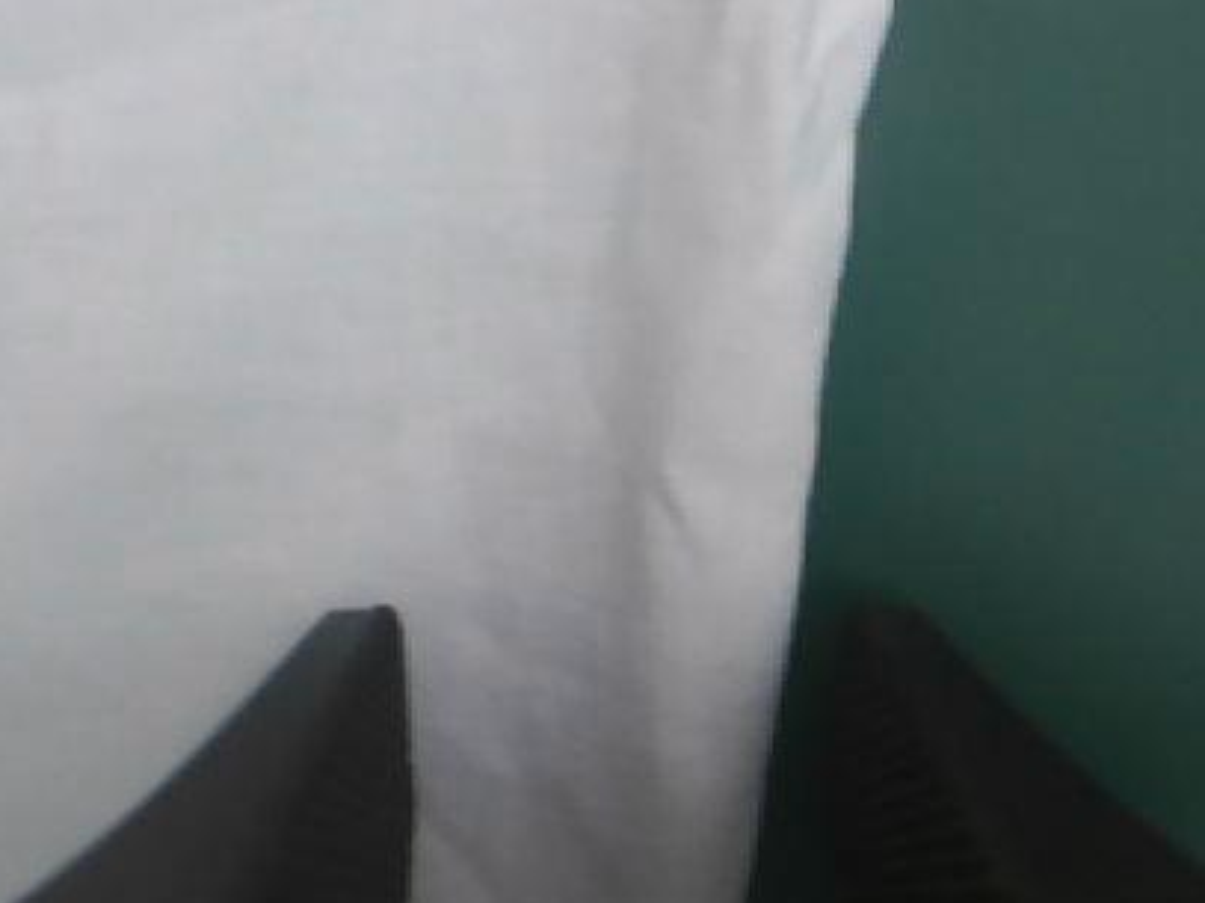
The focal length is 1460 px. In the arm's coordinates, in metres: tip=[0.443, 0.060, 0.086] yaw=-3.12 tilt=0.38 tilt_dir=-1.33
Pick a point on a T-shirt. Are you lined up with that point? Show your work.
T-shirt: at (188, 223)
Spot straight below the gripper: (616, 699)
Offset right in the image ≈ -0.039 m
Offset up in the image ≈ 0.041 m
Image right, in the arm's axes = (cos(yaw), sin(yaw)) = (cos(-3.12), sin(-3.12)) = (-1.000, -0.022)
Image up, in the arm's axes = (-sin(yaw), cos(yaw)) = (0.022, -1.000)
Move = offset right * image right + offset up * image up = -0.039 * (-1.000, -0.022) + 0.041 * (0.022, -1.000) = (0.040, -0.040) m
Target = tip + move = (0.443, 0.060) + (0.040, -0.040) = (0.483, 0.020) m
Distance to move = sqrt(0.040^2 + (-0.040)^2) = 0.057 m
Lined up (within 0.02 m)? 0.057 >= 0.02, so no
